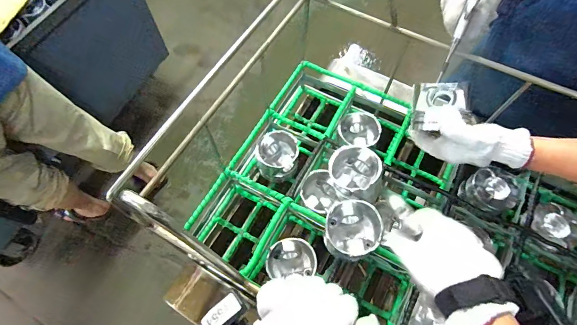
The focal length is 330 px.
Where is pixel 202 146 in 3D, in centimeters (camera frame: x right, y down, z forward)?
(-40.7, -7.6, 155.3)

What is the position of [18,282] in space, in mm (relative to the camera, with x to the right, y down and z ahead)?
(-1044, 463, 1279)

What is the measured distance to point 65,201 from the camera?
117.9 cm

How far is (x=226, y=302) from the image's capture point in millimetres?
343

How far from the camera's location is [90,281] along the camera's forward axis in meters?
1.33

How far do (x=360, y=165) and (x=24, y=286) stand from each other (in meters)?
1.41

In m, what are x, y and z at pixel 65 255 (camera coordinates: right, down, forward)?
(-0.915, 0.381, 1.357)

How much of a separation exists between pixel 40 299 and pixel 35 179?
1.868ft

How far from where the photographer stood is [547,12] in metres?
0.53

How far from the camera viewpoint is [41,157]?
3.316ft

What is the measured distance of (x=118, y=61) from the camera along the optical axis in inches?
52.26

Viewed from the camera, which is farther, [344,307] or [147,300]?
[147,300]

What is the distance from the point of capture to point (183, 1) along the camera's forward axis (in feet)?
8.05

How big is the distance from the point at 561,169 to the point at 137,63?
1.46 metres

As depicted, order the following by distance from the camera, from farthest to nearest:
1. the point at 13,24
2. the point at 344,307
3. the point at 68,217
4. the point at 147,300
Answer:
the point at 68,217
the point at 147,300
the point at 13,24
the point at 344,307

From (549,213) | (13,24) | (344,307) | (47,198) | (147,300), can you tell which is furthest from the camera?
(147,300)

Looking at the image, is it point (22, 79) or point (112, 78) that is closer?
point (22, 79)

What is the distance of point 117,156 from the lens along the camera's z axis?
1166 mm

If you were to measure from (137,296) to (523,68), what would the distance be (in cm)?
138.8

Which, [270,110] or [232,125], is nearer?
[270,110]

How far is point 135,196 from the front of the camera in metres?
0.26

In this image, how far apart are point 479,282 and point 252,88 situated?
4.627 feet

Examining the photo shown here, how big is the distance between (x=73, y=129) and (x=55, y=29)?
0.34 meters
